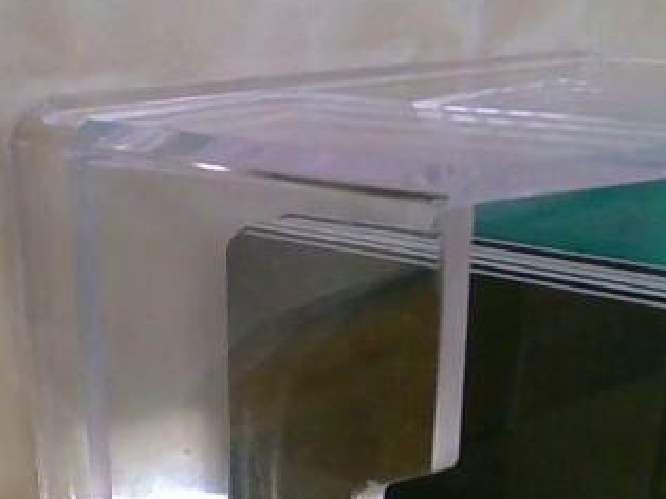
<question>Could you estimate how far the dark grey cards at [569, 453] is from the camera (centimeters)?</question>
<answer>8.1</answer>
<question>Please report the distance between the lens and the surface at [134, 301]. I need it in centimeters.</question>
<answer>9.7</answer>
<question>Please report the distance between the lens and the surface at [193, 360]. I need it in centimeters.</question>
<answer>10.2</answer>
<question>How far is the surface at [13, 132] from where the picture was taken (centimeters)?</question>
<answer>8.4</answer>
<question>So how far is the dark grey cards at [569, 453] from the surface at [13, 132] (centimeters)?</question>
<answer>6.4</answer>
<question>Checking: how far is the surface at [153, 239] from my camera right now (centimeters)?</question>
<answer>9.6</answer>
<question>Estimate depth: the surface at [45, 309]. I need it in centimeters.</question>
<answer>9.1</answer>
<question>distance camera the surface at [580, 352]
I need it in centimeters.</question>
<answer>7.9</answer>
